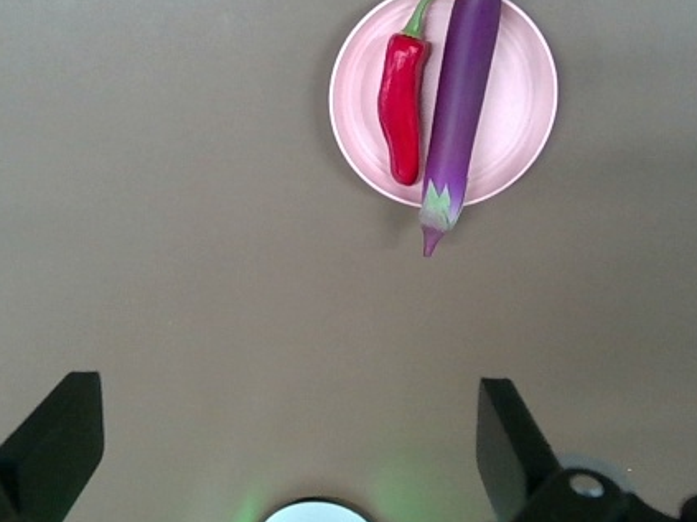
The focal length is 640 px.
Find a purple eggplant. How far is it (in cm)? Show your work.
Position in the image: (478, 2)
Edges: (435, 104), (480, 113)
Size in the image = √((480 − 435)² + (113 − 104)²) = 46 px
Actual size ≈ 3.8 cm
Depth = focal length × actual size ÷ size in the image = 640 × 3.8 ÷ 46 = 52.9 cm
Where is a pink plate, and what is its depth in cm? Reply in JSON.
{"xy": [518, 114], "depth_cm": 57.2}
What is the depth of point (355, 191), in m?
0.61
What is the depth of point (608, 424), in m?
0.66
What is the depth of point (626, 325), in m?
0.63
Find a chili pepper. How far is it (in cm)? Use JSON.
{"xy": [409, 51], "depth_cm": 53.3}
